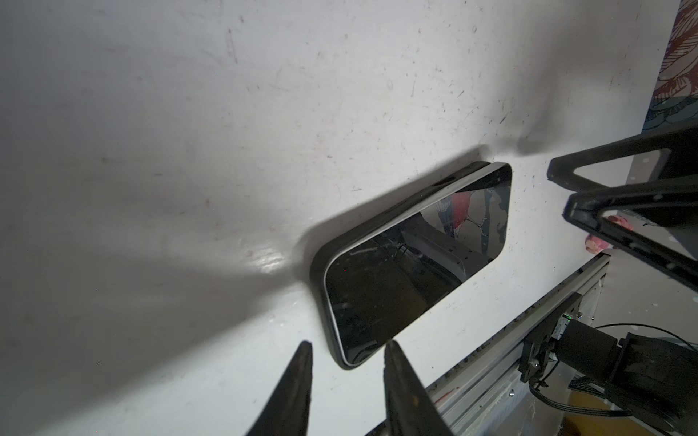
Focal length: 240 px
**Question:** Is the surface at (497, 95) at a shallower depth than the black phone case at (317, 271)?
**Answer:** no

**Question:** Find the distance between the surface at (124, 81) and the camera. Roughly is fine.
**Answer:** 68 mm

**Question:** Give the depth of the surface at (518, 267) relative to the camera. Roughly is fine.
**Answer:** 262 mm

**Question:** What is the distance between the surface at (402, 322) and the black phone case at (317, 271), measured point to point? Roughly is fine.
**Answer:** 71 mm

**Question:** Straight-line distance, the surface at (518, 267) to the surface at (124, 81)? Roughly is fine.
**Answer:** 325 mm

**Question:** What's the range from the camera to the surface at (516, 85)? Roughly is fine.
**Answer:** 174 mm

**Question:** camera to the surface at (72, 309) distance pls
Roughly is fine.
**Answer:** 73 mm

